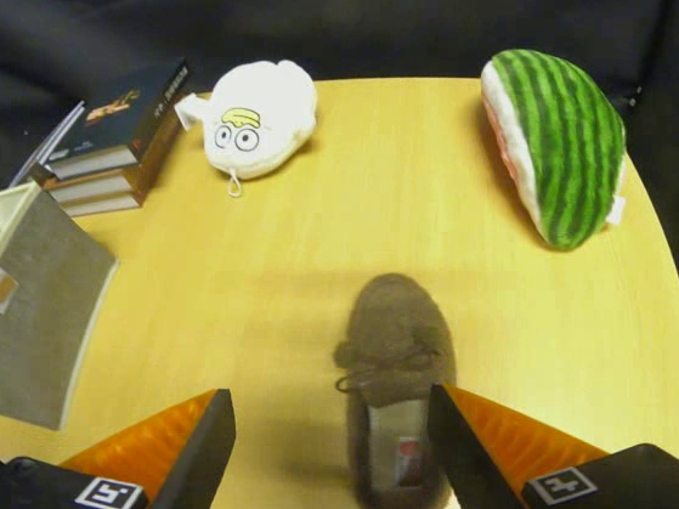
Judging by eye, pixel column 538, row 242 is 37.8 centimeters from the camera.
Of the watermelon-slice plush located at column 558, row 142 and the white plush toy located at column 261, row 114, the one in front from the camera's view is the watermelon-slice plush.
Measured from the camera, the wooden table located at column 298, row 271 is 41.9 centimeters away.
Checking the grey-beige fabric storage box located at column 12, row 307 against pixel column 28, row 105, the farther from the camera turns out to be pixel column 28, row 105.
Looking through the camera, pixel column 582, row 245 is about 36.3 centimeters away.
Judging by eye, pixel column 176, row 479 is 8.1 centimeters from the camera.
The camera's distance to pixel column 518, row 456 comes out to 8.9 centimeters.
Pixel column 593, row 288 has a depth from the camera of 33.3 centimeters.
